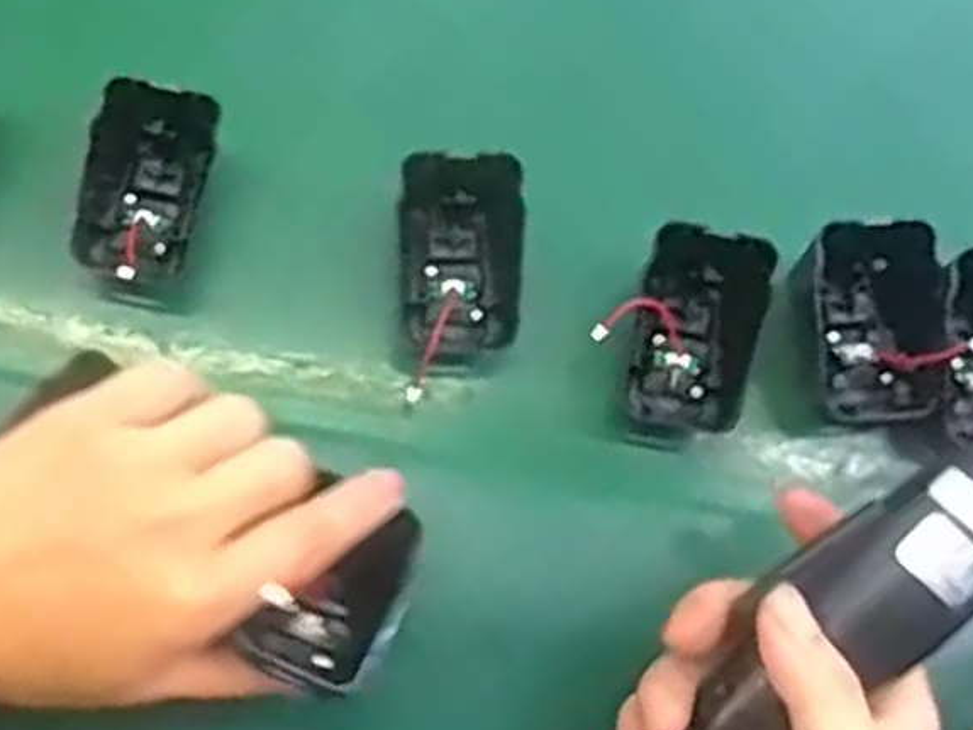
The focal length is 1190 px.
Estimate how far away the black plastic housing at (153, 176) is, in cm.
43.3
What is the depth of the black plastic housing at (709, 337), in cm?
42.3
